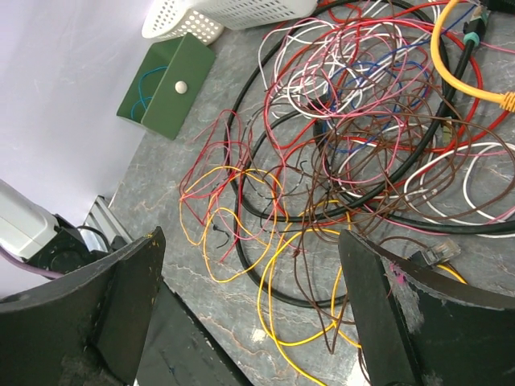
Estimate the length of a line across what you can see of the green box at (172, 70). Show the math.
Actual size ≈ 18.1 cm
Endpoints: (145, 126), (191, 34)
Apparent size = sqrt((191 - 145)^2 + (126 - 34)^2) = 103 px
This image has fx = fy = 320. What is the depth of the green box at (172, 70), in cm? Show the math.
Distance from the camera = focal length * actual size / apparent size = 320 * 18.1 / 103 = 56.2 cm
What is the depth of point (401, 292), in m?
0.087
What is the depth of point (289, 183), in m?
0.351
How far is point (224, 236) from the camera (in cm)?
39.5
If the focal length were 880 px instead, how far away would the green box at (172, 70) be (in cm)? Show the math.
Distance from the camera = focal length * actual size / apparent size = 880 * 18.1 / 103 = 154.6 cm
